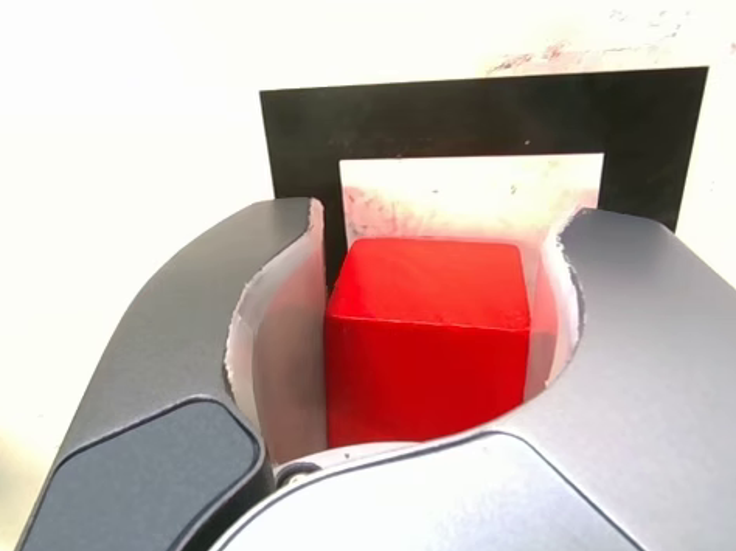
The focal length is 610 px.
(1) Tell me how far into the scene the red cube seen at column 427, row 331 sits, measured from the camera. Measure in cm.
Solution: Roughly 11.7 centimeters.
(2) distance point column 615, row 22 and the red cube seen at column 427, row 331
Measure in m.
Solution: Roughly 0.075 meters.
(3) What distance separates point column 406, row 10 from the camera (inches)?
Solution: Roughly 5.1 inches.
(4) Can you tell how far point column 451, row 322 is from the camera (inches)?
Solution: Roughly 4.6 inches.
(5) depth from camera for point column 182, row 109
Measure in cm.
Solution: Roughly 14.8 centimeters.
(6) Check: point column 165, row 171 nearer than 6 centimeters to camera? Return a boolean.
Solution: False
